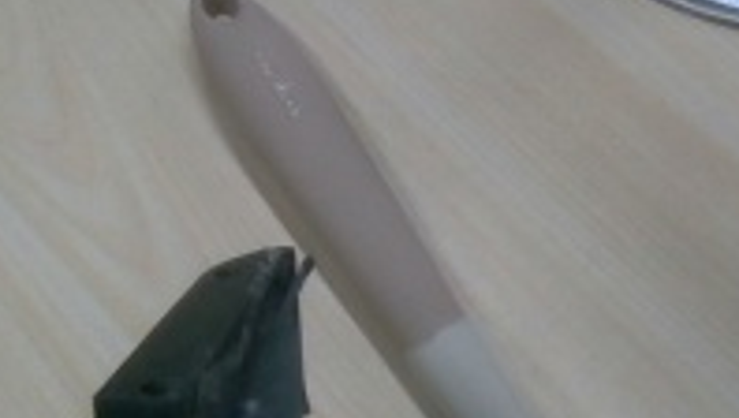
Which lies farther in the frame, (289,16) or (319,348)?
(289,16)

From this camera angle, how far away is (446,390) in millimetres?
171

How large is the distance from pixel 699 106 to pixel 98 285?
155 mm

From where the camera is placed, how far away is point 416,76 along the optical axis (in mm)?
218

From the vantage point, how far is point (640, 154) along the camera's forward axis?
0.652 feet

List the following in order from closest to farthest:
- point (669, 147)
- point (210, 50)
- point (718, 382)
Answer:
point (718, 382)
point (669, 147)
point (210, 50)

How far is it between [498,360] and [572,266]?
0.03 metres

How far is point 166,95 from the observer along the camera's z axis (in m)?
0.22

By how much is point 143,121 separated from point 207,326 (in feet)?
0.48

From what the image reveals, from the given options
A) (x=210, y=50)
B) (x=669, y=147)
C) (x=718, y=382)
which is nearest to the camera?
(x=718, y=382)

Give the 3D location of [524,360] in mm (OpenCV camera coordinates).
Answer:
(34, 33, 173)

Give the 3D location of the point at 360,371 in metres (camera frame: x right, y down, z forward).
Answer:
(-0.002, 0.035, 0.176)

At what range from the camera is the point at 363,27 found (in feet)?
0.75

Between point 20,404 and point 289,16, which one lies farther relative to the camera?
point 289,16

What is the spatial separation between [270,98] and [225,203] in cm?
3.2

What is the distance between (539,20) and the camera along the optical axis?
0.23m

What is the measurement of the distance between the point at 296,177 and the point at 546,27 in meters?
0.08

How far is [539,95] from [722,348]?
0.08 metres

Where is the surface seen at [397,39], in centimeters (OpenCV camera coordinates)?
(0.8, -4.6, 22.5)

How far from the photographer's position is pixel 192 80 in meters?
0.22

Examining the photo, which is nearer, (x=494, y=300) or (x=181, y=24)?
(x=494, y=300)

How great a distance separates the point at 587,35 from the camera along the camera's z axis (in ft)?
0.72

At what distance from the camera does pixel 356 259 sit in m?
0.19
